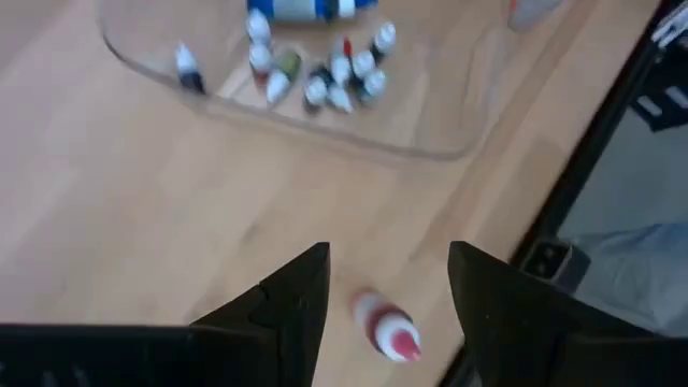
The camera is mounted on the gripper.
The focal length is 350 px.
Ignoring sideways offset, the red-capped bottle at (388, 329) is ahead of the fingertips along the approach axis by 3.8in.
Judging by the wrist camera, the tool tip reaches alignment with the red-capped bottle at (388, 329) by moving down.
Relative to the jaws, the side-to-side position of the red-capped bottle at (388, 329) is 0.7in to the right.
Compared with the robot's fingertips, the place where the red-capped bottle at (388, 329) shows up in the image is lower.
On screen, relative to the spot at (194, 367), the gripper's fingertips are higher.
